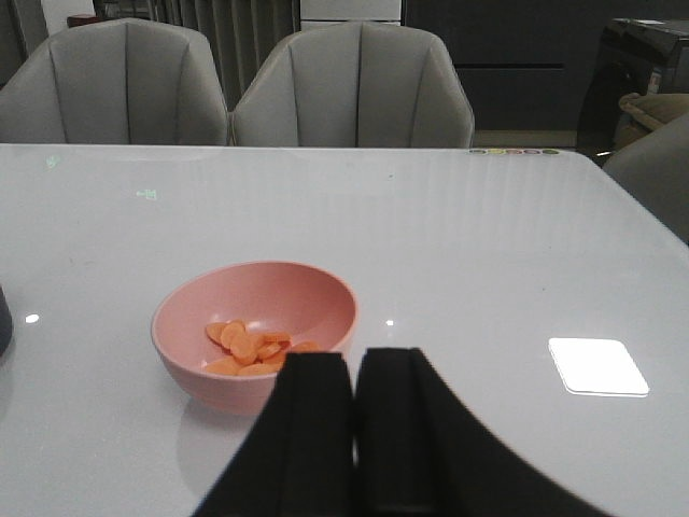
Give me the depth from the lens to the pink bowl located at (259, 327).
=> 39.9 centimetres.
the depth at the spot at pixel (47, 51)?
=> 105.2 centimetres.
